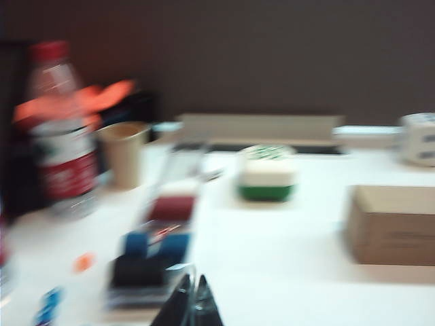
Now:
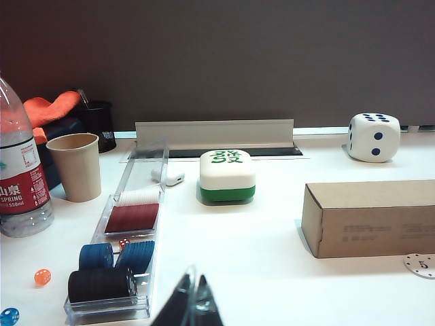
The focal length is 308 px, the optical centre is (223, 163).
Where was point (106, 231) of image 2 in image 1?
[147, 220]
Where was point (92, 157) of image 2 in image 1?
[139, 147]
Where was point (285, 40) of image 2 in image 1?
[334, 33]
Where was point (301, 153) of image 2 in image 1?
[345, 153]
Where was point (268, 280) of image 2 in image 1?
[305, 283]
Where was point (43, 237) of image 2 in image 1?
[89, 222]
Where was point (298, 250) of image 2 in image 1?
[339, 254]
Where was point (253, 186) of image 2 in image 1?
[293, 185]
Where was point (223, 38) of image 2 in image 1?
[269, 31]
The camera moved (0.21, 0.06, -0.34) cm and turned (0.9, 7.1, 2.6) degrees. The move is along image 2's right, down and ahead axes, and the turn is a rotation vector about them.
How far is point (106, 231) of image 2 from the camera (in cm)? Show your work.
Same point in image 1: (147, 220)
Lens distortion: small
With the camera's turn undone = (147, 220) rotated by (-0.9, -7.1, -2.6) degrees = (108, 232)
Disparity in x = 108 - 106 = 2 px, too small to triangulate
Depth by eye: about 37.9 cm
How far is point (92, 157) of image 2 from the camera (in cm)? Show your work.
Same point in image 1: (139, 147)
Lens distortion: small
With the camera's turn undone = (139, 147) rotated by (-0.9, -7.1, -2.6) degrees = (96, 156)
Disparity in x = 96 - 92 = 4 px, too small to triangulate
Depth by eye: about 47.3 cm
